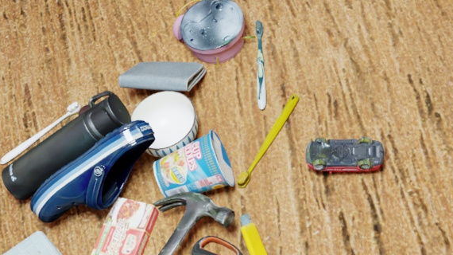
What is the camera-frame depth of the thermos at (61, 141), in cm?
123.5
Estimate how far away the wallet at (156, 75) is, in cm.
129.4
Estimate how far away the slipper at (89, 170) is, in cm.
119.3
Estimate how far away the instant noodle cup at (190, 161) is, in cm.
118.2
